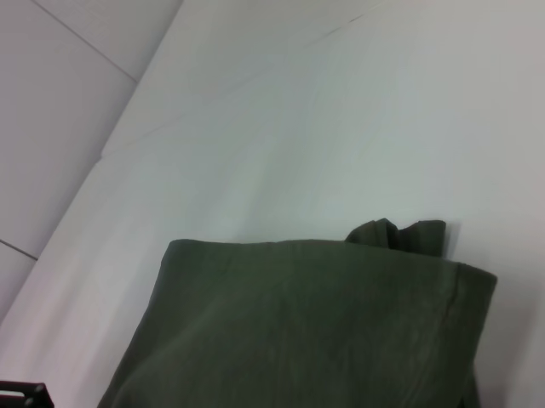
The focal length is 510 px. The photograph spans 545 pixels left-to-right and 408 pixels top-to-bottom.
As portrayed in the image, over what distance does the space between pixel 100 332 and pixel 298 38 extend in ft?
1.22

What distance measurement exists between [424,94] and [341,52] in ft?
0.48

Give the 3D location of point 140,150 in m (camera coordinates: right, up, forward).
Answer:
(-0.203, 0.083, 0.770)

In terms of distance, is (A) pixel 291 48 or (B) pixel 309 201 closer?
(B) pixel 309 201

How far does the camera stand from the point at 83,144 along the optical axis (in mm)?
946

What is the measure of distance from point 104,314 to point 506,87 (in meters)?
0.43

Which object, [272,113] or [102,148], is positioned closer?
[272,113]

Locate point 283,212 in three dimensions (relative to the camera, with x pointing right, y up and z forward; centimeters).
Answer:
(0.5, -0.4, 39.7)

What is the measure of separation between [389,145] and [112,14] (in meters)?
0.84

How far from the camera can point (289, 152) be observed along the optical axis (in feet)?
1.45

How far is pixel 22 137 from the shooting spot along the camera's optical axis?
0.88 meters

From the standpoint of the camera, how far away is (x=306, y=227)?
364 mm

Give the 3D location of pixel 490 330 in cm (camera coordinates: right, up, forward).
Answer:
(9.2, -5.4, 22.6)

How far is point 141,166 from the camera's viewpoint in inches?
28.60

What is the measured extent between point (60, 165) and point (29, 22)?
0.25m

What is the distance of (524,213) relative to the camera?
24.5 centimetres

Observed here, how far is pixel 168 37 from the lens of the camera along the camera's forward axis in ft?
3.46

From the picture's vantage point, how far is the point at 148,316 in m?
0.35

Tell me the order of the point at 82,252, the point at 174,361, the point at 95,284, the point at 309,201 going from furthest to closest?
the point at 82,252, the point at 95,284, the point at 309,201, the point at 174,361

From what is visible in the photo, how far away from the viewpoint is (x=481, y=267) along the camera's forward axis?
24.6 centimetres

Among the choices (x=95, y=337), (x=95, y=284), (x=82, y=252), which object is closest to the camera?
(x=95, y=337)

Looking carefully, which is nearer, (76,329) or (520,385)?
(520,385)

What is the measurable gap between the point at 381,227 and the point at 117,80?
0.85m
